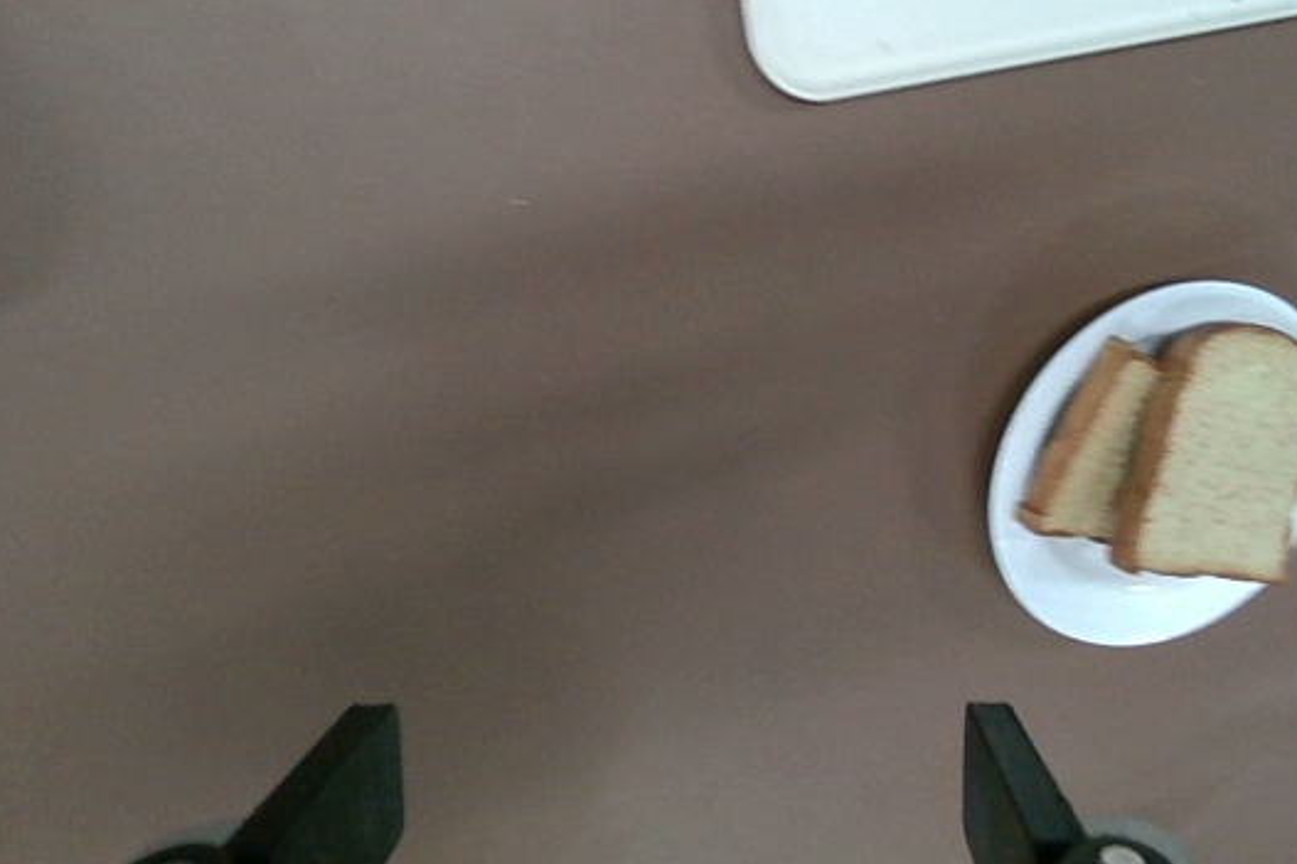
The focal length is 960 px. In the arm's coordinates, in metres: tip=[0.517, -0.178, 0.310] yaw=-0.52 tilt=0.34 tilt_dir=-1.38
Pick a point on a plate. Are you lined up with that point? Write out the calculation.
Plate: at (1064, 579)
Going straight down, the gripper lands at: (573, 280)
Offset right in the image ~ 0.268 m
Offset up in the image ~ -0.196 m
Image right, in the arm's axes = (cos(yaw), sin(yaw)) = (cos(-0.52), sin(-0.52)) = (0.868, -0.497)
Image up, in the arm's axes = (-sin(yaw), cos(yaw)) = (0.497, 0.868)
Move = offset right * image right + offset up * image up = 0.268 * (0.868, -0.497) + (-0.196) * (0.497, 0.868) = (0.135, -0.303) m
Target = tip + move = (0.517, -0.178) + (0.135, -0.303) = (0.652, -0.481) m
Length of the move = sqrt(0.135**2 + (-0.303)**2) = 0.332 m
Lined up (within 0.02 m)? 0.332 >= 0.02, so no
